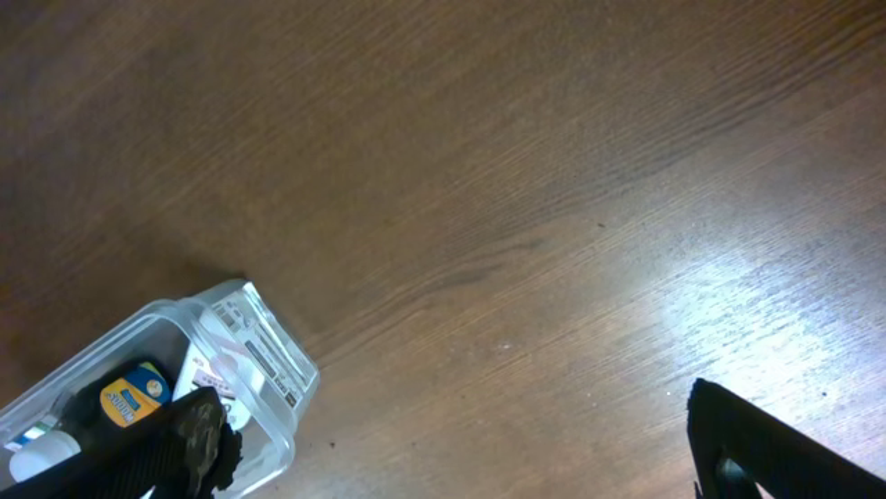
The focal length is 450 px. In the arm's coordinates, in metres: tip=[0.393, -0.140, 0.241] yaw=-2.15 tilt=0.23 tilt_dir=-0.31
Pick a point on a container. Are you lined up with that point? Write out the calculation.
Container: at (223, 320)
Spot straight below the gripper: (461, 226)
Error right in the image ≈ -0.157 m
Error up in the image ≈ -0.056 m
Image right, in the arm's axes = (cos(yaw), sin(yaw)) = (cos(-2.15), sin(-2.15)) = (-0.547, -0.837)
Image up, in the arm's axes = (-sin(yaw), cos(yaw)) = (0.837, -0.547)
Move = error right × image right + error up × image up = -0.157 × (-0.547, -0.837) + (-0.056) × (0.837, -0.547) = (0.039, 0.162) m
Goal = tip + move = (0.393, -0.140) + (0.039, 0.162) = (0.432, 0.022) m
Length of the move = √(0.039² + 0.162²) = 0.167 m
Lined up (within 0.02 m)? 0.167 ≥ 0.02, so no
